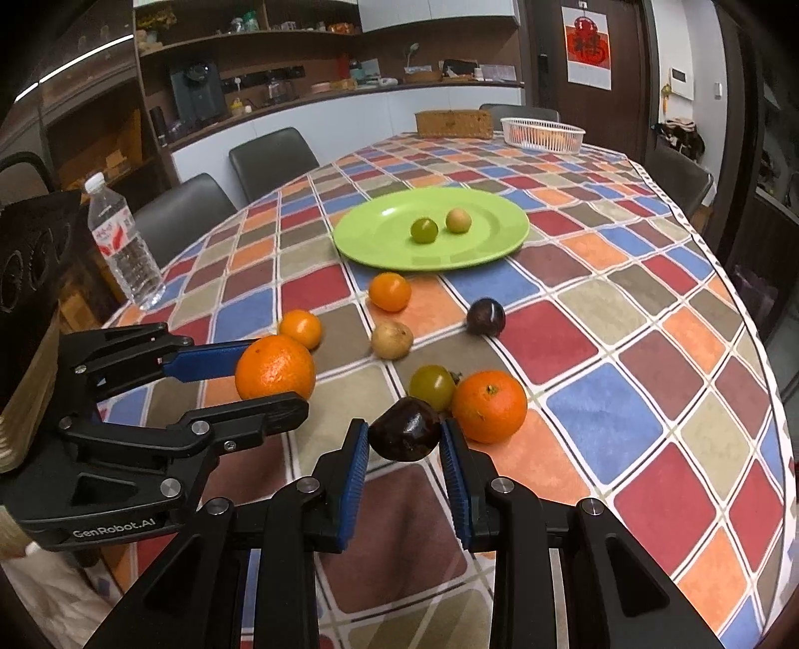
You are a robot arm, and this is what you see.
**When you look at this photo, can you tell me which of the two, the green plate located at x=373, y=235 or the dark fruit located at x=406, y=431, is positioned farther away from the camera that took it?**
I think the green plate.

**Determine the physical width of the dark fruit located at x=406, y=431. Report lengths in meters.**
0.028 meters or so.

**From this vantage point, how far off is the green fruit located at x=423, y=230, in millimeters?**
Around 303 millimeters.

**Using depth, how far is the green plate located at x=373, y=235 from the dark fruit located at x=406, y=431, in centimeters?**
It comes to 28.0 centimeters.

